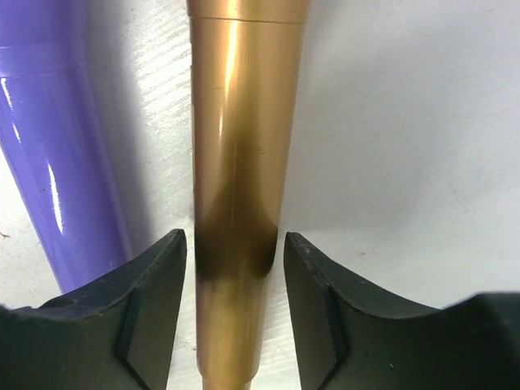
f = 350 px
In this photo, which edge of the gold microphone at column 247, row 32 faces toward the purple microphone at column 17, row 40: left or right?
left
Which vertical rule-of-thirds line is the purple microphone at column 17, row 40 nearer to: left or right?
left
